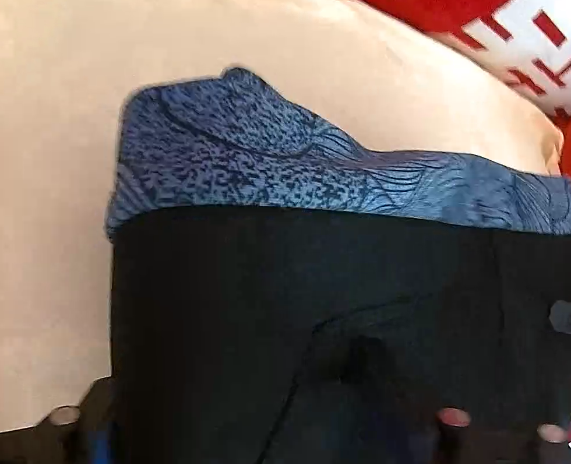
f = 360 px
larger camera distance pixel <521, 143> or pixel <22, 11>	Pixel <521, 143>.
distance between pixel <392, 23> and pixel <383, 52>	1.9 inches.
distance from pixel <317, 32> to pixel <22, 11>	8.0 inches.
nearest to cam (pixel <317, 32>|pixel <473, 149>)	Pixel <317, 32>.
lens-to-pixel <434, 108> distance	11.3 inches.
depth reading for pixel <392, 23>	11.2 inches.
pixel <383, 52> depth (from camera)	10.7 inches.
